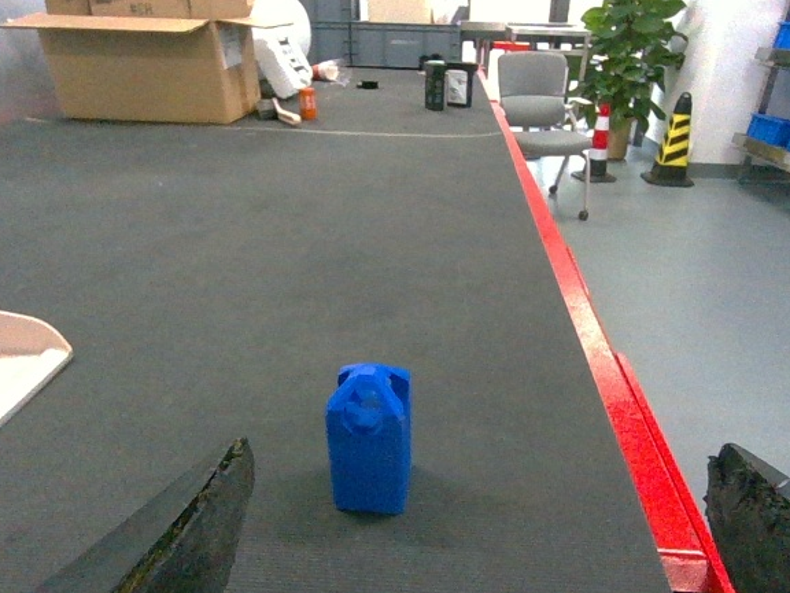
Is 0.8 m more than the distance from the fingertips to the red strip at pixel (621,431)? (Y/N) Y
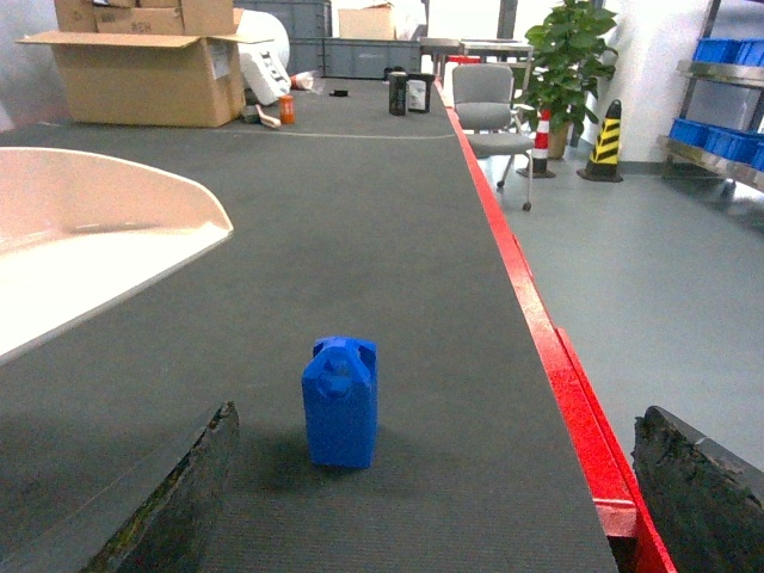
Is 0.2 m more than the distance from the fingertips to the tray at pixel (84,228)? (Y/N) N
